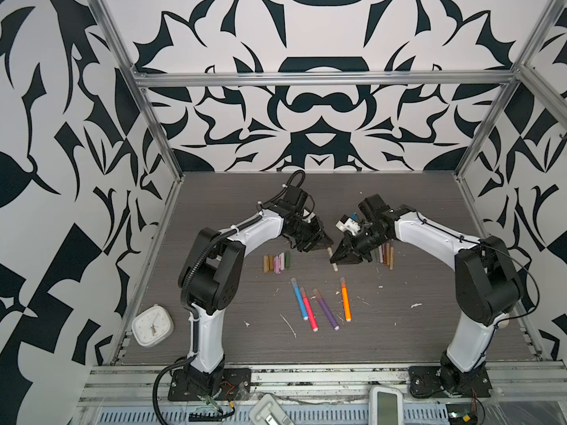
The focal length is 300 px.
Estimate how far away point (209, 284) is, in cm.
51.9
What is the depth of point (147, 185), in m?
1.064
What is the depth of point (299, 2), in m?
0.803
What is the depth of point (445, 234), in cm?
57.4
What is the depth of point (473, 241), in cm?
53.6
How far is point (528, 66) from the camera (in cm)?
89.4
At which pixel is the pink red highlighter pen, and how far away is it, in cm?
(310, 314), 86.0 cm
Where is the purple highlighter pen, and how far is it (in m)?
(334, 325), 0.845 m
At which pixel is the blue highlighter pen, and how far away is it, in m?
(298, 294), 0.896 m
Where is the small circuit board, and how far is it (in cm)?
(462, 418), 71.1 cm
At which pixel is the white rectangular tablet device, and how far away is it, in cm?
(385, 405), 68.7 cm
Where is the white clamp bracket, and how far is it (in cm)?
(271, 422), 68.4 cm
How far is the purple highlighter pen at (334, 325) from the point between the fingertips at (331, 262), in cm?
17.6
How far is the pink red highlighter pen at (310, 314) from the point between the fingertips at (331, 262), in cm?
16.3
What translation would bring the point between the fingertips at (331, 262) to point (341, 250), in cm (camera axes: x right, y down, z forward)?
2.6, -3.5, -1.1
